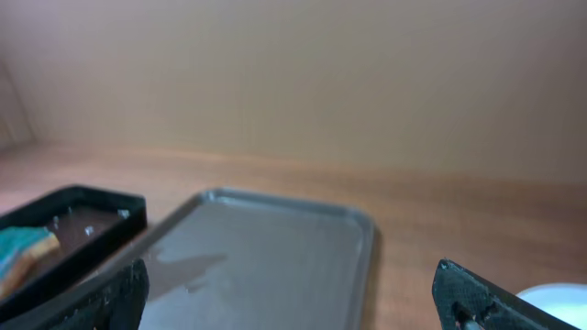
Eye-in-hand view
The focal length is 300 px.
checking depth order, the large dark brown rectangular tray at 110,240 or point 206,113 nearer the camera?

large dark brown rectangular tray at 110,240

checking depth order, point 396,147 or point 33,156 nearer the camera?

point 396,147

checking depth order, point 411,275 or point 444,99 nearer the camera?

point 411,275

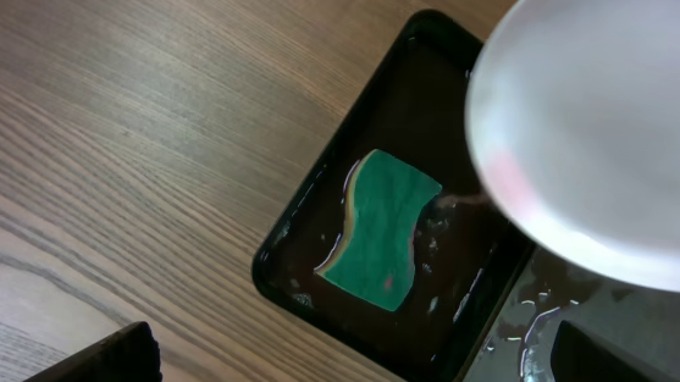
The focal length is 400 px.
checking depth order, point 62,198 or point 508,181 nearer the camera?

point 508,181

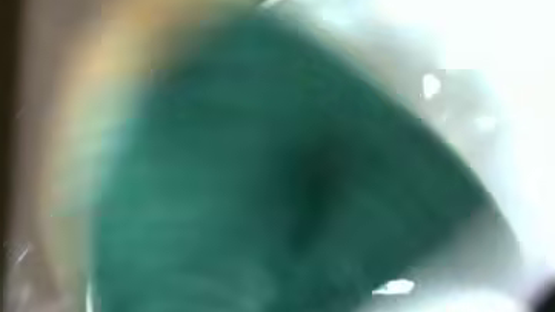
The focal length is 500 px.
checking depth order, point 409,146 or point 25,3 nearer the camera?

point 25,3

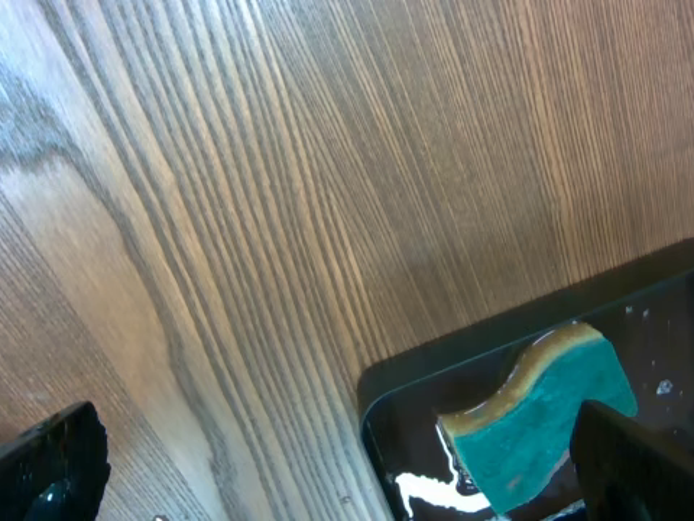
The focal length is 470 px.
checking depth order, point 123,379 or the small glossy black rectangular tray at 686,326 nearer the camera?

point 123,379

